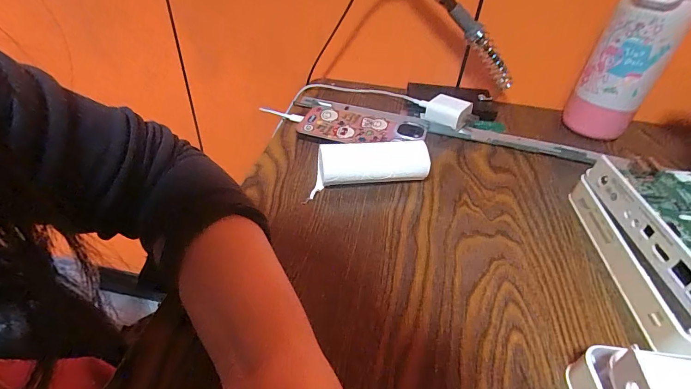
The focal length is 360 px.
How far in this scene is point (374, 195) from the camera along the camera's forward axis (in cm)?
34.3

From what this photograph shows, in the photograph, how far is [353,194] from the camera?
34.5 cm

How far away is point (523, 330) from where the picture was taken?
0.248m

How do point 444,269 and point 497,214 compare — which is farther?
point 497,214

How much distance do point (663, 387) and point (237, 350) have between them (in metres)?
0.217

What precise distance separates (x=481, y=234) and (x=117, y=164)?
0.979ft

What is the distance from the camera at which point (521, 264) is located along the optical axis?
294 millimetres

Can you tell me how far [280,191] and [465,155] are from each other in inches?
8.20

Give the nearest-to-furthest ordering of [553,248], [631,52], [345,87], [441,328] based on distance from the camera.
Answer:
[441,328] < [553,248] < [631,52] < [345,87]

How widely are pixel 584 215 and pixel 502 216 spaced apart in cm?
7.1

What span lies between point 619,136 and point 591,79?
0.282ft

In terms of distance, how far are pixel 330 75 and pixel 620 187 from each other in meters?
0.366

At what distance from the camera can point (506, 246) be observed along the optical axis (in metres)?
0.307

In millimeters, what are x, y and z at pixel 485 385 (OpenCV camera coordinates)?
(85, 116, 219)

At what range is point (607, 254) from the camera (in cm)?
29.2

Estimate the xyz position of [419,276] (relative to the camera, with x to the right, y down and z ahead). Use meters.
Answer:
(0.057, 0.063, 0.279)

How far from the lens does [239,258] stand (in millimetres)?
212

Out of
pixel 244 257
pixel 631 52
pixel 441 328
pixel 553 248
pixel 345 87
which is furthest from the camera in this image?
pixel 345 87

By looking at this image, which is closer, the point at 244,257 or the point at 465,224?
the point at 244,257

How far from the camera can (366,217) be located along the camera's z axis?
323 millimetres

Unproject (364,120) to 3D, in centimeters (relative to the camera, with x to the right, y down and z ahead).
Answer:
(2.2, -8.6, 42.2)

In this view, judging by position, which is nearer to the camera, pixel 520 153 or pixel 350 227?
pixel 350 227

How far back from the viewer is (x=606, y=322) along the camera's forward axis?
255mm
